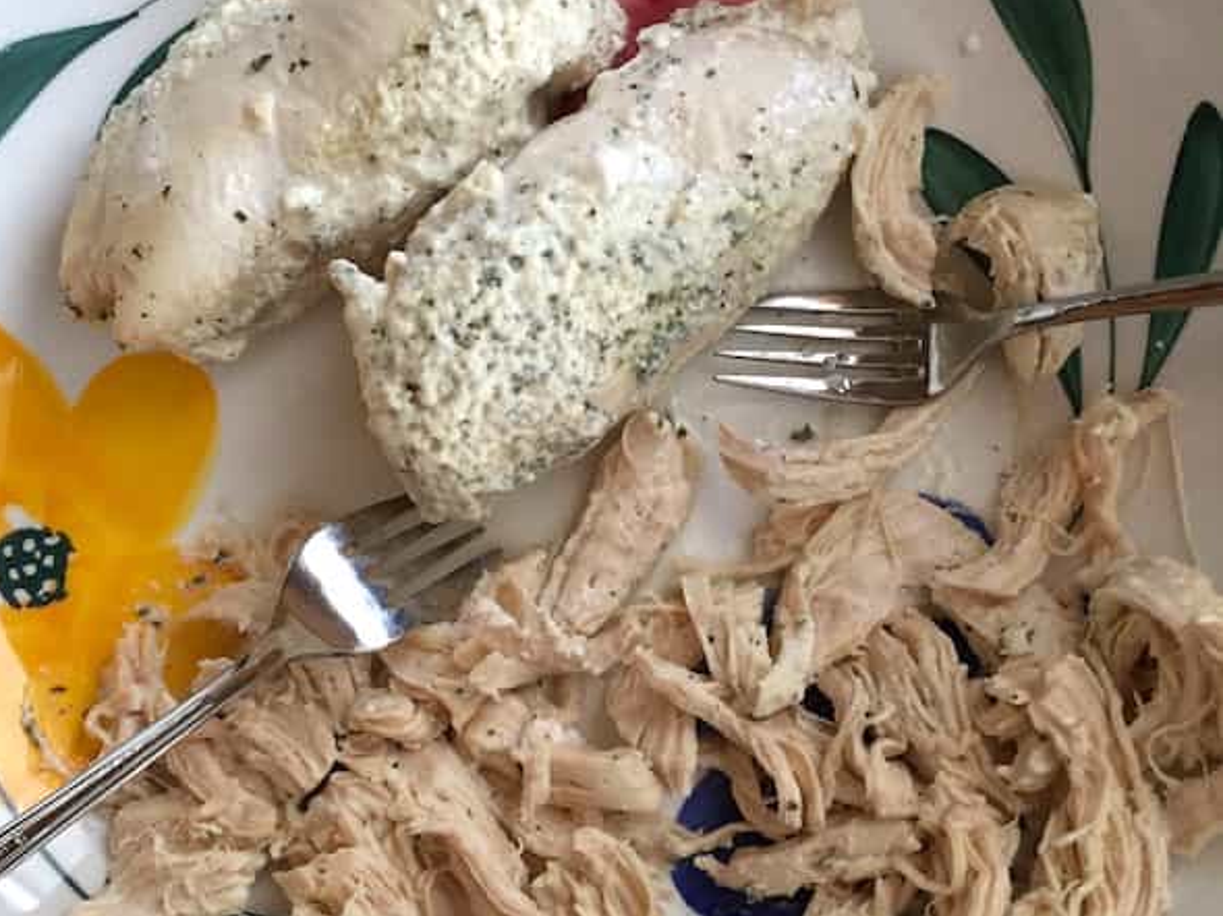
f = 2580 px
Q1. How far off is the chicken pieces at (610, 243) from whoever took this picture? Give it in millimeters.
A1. 495 mm

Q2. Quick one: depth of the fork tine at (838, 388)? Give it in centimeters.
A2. 52.3 cm

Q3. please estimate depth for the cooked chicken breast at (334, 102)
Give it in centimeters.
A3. 49.8 cm

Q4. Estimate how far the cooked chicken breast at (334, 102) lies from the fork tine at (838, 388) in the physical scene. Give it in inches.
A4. 4.6 in

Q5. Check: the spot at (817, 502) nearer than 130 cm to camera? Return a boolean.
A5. true

